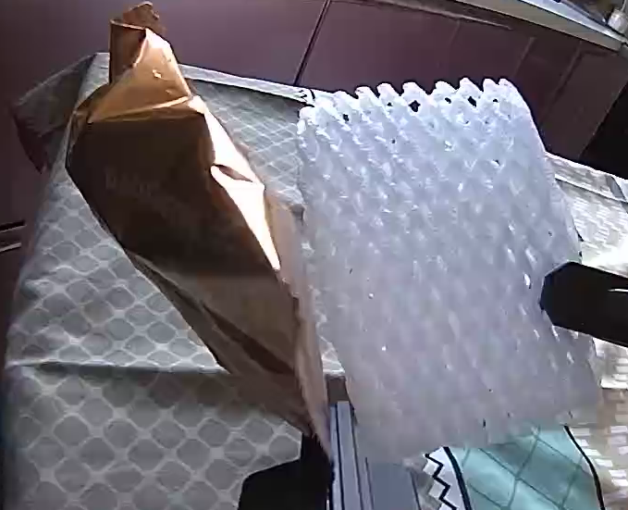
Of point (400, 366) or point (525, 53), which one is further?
point (525, 53)

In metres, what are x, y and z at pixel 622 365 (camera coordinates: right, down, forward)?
(0.204, 0.071, 0.332)

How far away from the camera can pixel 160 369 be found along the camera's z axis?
0.210m

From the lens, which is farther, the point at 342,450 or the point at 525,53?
the point at 525,53

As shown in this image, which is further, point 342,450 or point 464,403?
point 464,403

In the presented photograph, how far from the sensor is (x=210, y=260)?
0.264ft

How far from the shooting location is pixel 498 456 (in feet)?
0.780

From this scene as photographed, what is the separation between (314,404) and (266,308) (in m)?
0.022

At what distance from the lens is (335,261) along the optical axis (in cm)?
17.3

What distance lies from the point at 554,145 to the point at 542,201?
177.5 cm

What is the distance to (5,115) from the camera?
51.2 cm

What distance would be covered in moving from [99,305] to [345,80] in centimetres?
71.4

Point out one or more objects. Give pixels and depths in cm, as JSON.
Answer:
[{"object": "cloth-covered worktop", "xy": [130, 326], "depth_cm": 22.0}, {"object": "sleeve", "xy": [434, 270], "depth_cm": 17.0}, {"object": "crumpled golden-brown snack bag", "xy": [185, 223], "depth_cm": 7.9}]

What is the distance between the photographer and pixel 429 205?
6.89 inches

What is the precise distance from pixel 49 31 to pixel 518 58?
1057mm

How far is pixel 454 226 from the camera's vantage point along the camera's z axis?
0.567 ft

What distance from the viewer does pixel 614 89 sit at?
1.669 meters

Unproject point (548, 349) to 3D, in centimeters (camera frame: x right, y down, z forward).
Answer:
(7.1, 2.8, 16.1)
